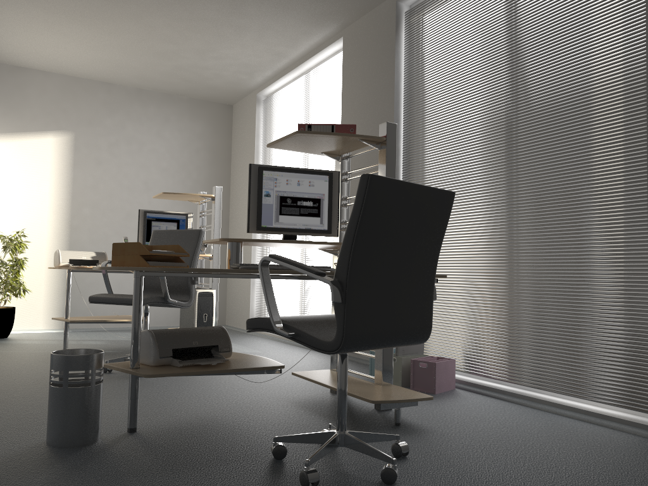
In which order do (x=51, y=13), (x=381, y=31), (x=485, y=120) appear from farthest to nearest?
(x=51, y=13), (x=381, y=31), (x=485, y=120)

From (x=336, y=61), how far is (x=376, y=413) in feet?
12.0

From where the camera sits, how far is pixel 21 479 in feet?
6.22

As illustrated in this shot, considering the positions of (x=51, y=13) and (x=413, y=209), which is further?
(x=51, y=13)

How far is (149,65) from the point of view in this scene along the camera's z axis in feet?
20.4

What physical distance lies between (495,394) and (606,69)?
1.94 metres

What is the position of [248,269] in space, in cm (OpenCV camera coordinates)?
(-31, 11, 234)

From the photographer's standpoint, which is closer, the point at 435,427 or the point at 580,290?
the point at 435,427

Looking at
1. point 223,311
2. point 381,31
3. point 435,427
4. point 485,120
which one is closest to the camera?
point 435,427

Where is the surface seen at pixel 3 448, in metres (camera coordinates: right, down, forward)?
(-1.27, 0.81, 2.22)

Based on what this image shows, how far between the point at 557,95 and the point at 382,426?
210cm

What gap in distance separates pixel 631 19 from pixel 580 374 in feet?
6.10

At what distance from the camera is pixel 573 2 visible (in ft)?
10.4

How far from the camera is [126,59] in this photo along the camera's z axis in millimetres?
6064

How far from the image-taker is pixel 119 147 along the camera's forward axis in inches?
270

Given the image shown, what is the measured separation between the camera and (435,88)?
4142mm

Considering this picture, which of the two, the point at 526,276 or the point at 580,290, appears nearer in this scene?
the point at 580,290

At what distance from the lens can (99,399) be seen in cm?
235

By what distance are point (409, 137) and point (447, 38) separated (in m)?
0.77

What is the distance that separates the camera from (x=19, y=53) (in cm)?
596

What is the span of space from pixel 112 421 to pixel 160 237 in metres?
2.00

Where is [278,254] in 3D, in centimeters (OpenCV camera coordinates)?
(-51, 12, 629)

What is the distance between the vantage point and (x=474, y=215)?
12.3 feet
